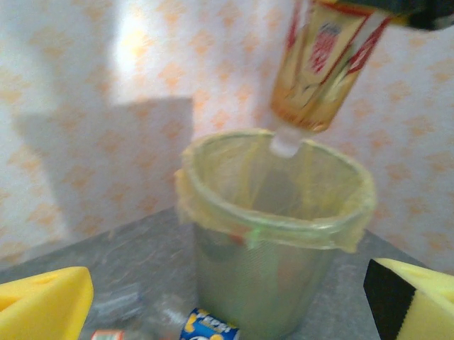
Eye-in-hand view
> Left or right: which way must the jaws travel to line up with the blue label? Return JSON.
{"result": "left"}
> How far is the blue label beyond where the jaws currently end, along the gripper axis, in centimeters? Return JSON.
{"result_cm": 20.4}
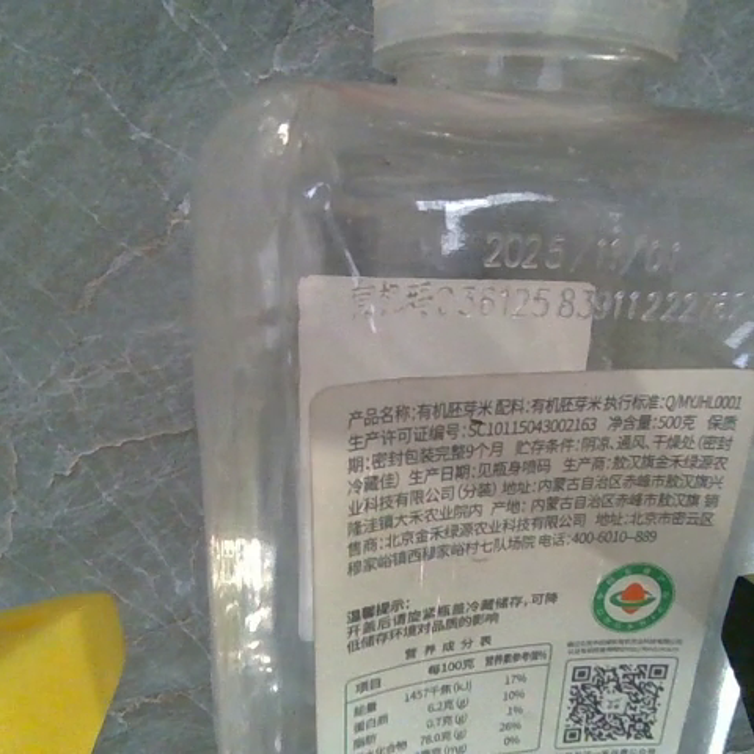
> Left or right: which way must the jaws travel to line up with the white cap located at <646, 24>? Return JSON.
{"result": "right"}
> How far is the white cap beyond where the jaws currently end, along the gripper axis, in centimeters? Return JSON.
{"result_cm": 6.0}
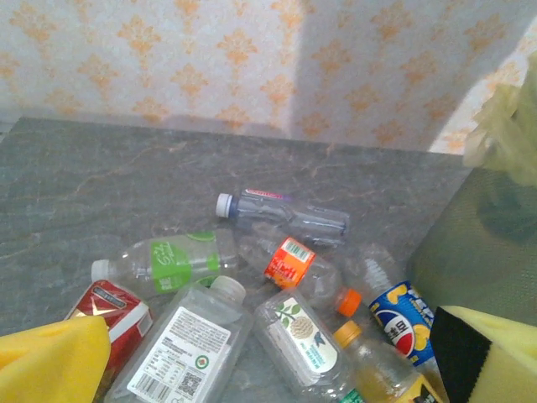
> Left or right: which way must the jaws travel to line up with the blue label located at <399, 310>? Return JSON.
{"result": "right"}
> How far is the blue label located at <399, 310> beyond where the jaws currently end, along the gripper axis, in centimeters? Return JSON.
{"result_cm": 20.6}
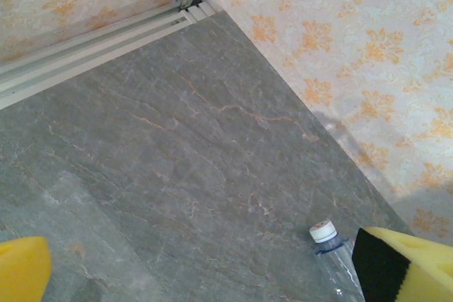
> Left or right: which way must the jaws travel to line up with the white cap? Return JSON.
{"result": "right"}
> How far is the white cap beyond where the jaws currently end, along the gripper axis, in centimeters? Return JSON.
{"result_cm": 24.1}
